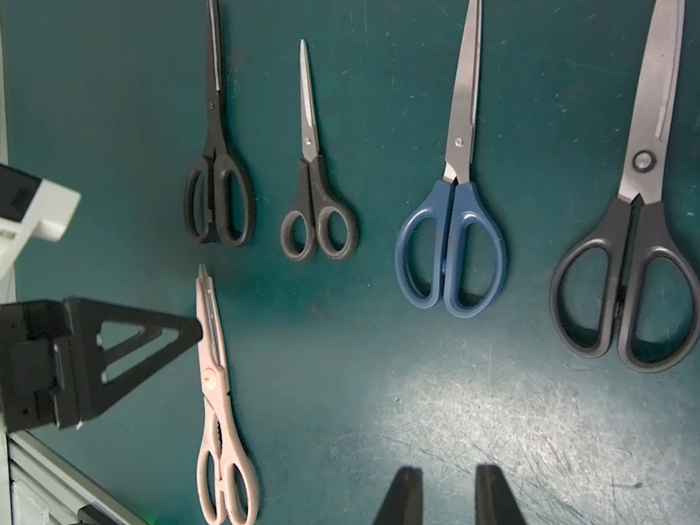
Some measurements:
Of the two, the spot at (90,383) and the spot at (291,159), which is closest to the camera? -> the spot at (90,383)
In terms of depth, which comes first from the camera: the spot at (133,74) or the spot at (53,81)? -> the spot at (133,74)
Roughly how far is the spot at (133,74) from the spot at (32,84) in the actual scene? -> 20.5 cm
Estimate how far from the lens the spot at (60,54) is. -> 50.0 cm
Need depth of the spot at (61,490) from the camera. -> 55.3 cm
Estimate the distance between the camera and the spot at (32,84). -> 54.4 cm
